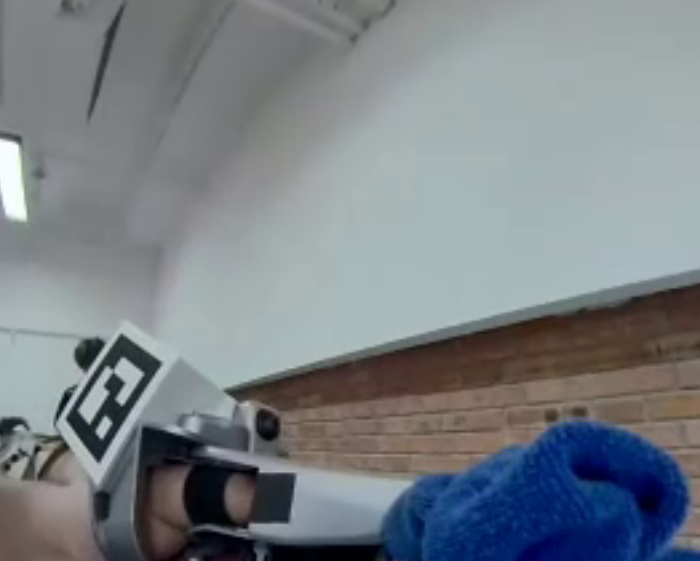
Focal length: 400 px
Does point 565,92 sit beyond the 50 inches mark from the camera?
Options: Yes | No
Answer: No
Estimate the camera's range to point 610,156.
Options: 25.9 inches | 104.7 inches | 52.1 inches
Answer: 25.9 inches
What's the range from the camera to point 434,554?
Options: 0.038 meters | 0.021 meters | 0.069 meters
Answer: 0.069 meters
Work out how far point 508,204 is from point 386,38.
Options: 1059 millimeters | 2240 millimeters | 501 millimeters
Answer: 1059 millimeters
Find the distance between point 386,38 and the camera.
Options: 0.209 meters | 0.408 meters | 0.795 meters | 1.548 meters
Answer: 1.548 meters
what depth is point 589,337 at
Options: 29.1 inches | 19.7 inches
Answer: 29.1 inches
